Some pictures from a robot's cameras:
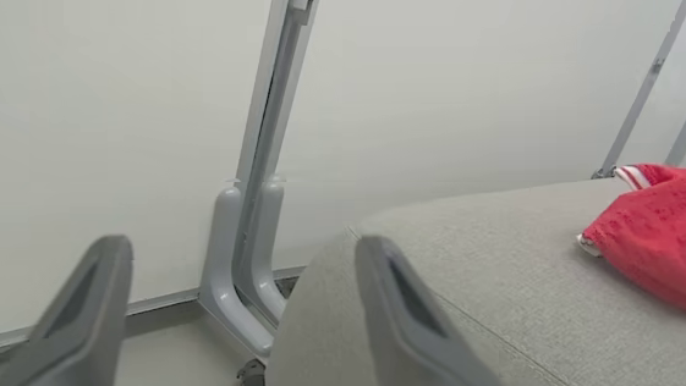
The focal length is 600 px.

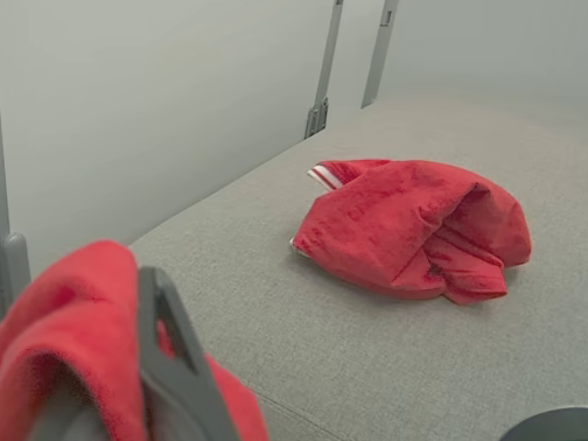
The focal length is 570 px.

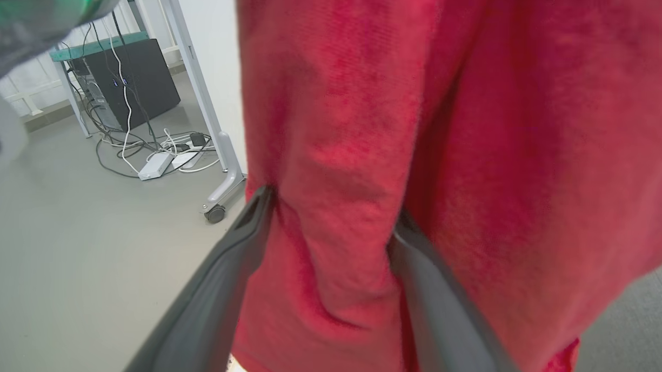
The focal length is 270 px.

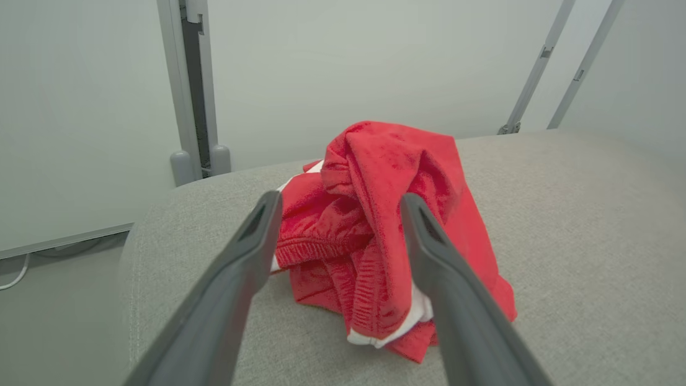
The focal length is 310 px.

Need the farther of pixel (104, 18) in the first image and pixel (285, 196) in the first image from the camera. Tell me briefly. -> Pixel (285, 196) in the first image is more distant.
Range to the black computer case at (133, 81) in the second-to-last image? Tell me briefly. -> About 156 centimetres.
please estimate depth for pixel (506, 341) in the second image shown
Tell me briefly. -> Its depth is about 50 centimetres.
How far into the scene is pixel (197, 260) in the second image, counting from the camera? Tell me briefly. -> I'd estimate 55 centimetres.
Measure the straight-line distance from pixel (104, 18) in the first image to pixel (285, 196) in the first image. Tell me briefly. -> Best guess: 40 centimetres.
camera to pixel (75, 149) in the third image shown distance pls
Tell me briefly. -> 146 centimetres or so.
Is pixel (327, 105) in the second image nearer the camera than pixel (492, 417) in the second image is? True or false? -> False.
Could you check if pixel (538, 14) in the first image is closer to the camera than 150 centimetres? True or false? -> True.
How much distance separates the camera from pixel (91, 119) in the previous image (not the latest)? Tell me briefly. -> About 161 centimetres from the camera.
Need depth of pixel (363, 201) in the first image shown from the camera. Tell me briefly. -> 103 centimetres, roughly.
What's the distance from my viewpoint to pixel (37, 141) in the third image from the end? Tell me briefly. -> Close to 74 centimetres.
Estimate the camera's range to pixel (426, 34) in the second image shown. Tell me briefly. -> Close to 145 centimetres.
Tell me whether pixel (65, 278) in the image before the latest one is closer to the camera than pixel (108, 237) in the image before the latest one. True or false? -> True.
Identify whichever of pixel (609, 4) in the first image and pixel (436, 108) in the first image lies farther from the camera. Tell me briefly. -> That's pixel (609, 4) in the first image.
